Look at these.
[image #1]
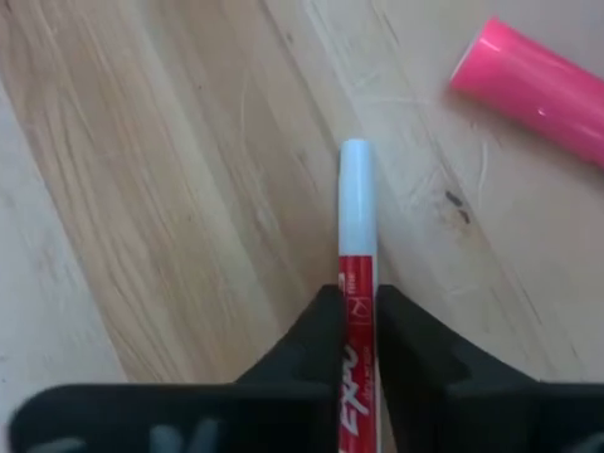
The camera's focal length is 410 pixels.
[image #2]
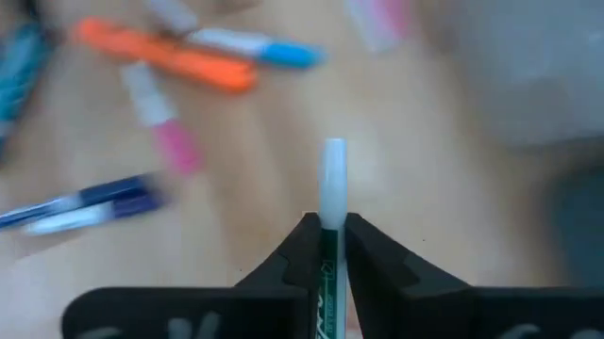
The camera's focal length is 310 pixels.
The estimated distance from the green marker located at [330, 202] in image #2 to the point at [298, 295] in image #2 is 6 cm.
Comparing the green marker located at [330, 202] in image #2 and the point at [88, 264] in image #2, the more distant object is the point at [88, 264] in image #2.
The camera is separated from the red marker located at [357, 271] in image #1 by 10 cm.
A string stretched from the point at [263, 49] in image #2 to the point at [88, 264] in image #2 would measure 18 cm.
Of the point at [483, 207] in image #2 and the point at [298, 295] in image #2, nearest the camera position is the point at [298, 295] in image #2.
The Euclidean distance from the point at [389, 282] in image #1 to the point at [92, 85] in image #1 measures 9 cm.
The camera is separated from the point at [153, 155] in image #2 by 20 cm.
